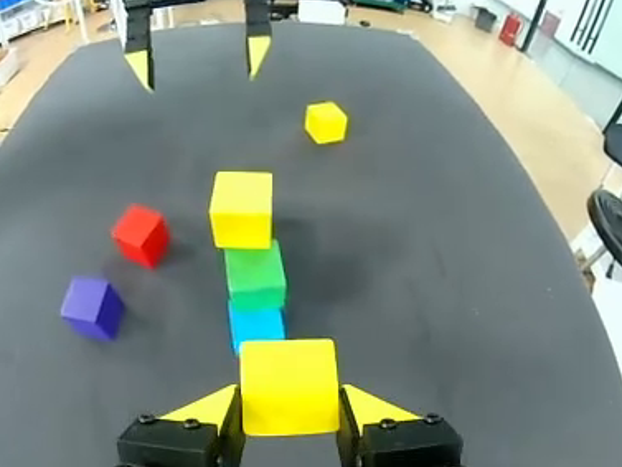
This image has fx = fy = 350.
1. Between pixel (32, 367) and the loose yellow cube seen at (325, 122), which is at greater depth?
The loose yellow cube seen at (325, 122)
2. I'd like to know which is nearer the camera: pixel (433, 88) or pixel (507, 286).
Pixel (507, 286)
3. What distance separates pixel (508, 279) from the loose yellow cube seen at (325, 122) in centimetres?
22.5cm
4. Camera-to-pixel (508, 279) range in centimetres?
27.3cm
